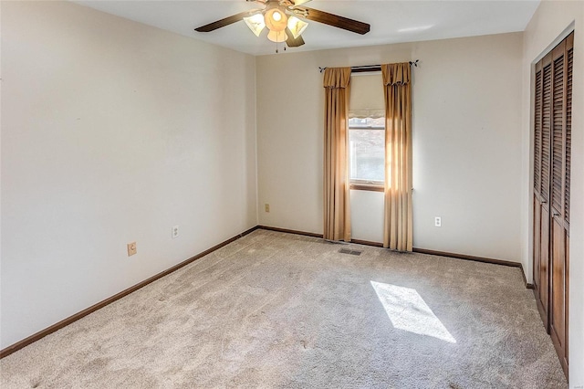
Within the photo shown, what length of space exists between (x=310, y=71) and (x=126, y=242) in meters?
2.84

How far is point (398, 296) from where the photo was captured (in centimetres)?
320

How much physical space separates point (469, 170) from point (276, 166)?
2.31 m

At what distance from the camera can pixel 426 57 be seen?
13.1ft

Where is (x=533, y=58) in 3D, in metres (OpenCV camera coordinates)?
(1.91, -1.08, 3.02)

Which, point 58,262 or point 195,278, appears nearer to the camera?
point 58,262

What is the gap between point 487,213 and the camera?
12.9 feet

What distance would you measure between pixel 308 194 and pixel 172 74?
2.18 m

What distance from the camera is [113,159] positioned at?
3096 mm

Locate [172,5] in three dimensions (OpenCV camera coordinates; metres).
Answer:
(-0.88, -1.40, 2.82)

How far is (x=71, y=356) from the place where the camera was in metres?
2.38

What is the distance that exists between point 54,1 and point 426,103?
3396 millimetres

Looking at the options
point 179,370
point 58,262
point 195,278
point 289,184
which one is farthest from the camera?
point 289,184

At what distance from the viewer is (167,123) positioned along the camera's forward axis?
11.9ft

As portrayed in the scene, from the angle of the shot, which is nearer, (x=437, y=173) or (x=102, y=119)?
(x=102, y=119)

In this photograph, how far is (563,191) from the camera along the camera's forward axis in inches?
85.6

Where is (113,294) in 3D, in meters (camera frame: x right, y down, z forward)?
(-1.48, 0.83, 3.17)

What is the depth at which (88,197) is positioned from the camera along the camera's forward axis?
2924mm

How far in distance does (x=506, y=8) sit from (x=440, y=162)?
5.19ft

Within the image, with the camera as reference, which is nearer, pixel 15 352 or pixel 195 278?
pixel 15 352

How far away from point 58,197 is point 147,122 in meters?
1.03

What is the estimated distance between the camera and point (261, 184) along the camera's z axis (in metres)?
5.18

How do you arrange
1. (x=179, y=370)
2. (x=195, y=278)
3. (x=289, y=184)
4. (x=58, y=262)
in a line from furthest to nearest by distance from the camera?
(x=289, y=184)
(x=195, y=278)
(x=58, y=262)
(x=179, y=370)
